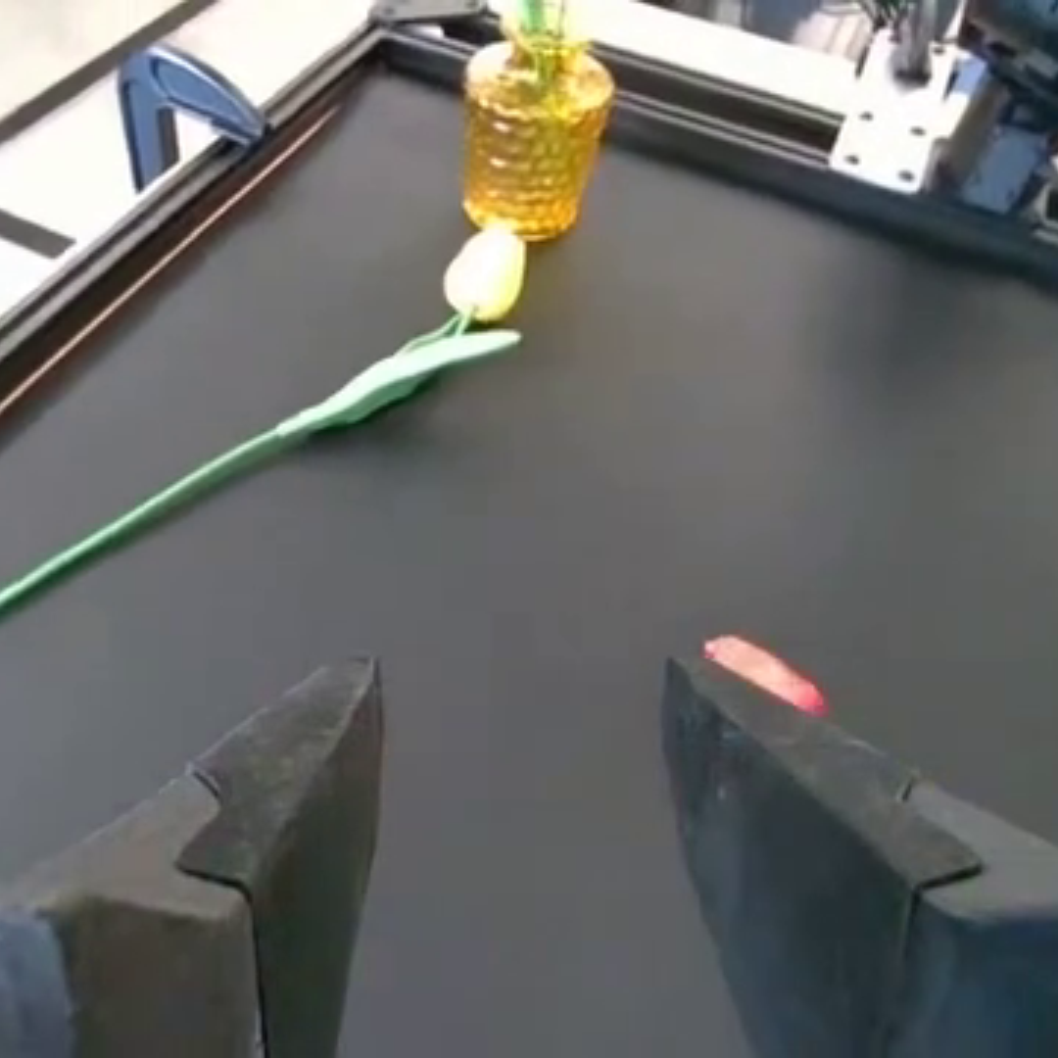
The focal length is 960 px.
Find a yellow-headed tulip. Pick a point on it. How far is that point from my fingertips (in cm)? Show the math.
Where the fingertips would meet: pixel (535, 704), depth ≈ 11.0 cm
Yellow-headed tulip: pixel (483, 280), depth ≈ 43.8 cm
Ahead = object depth - fingertip depth = 43.8 - 11.0 = 32.8 cm
Right of the fingertips ≈ 0.7 cm
Down from the fingertips ≈ -13.7 cm
Straight-line distance = sqrt(ahead^2 + right^2 + down^2) = sqrt(32.8^2 + 0.7^2 + (-13.7)^2) = 35.6 cm
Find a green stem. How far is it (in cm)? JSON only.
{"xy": [268, 442], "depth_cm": 39.5}
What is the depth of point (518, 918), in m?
0.291
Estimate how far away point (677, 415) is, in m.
0.428
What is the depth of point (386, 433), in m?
0.410
